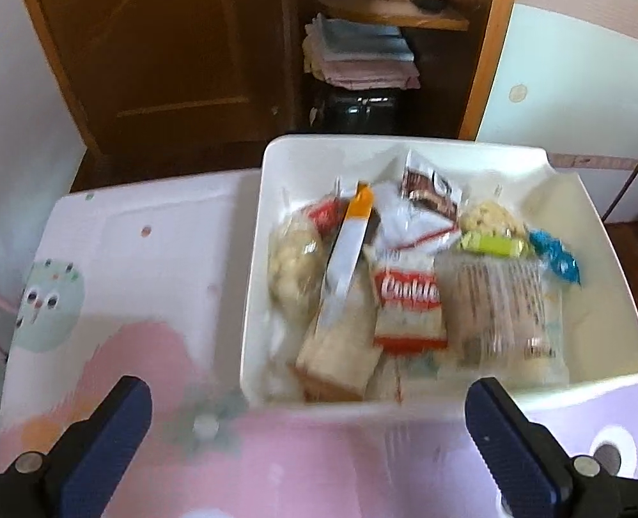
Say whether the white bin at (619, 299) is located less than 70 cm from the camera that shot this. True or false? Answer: True.
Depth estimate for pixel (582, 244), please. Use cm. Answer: 32.9 cm.
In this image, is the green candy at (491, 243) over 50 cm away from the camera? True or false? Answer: False.
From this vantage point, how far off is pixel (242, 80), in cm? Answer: 128.8 cm.
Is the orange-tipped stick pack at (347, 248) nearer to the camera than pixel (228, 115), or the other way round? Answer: The orange-tipped stick pack at (347, 248).
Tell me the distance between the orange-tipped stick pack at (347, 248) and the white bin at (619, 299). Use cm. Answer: 24.8 cm.
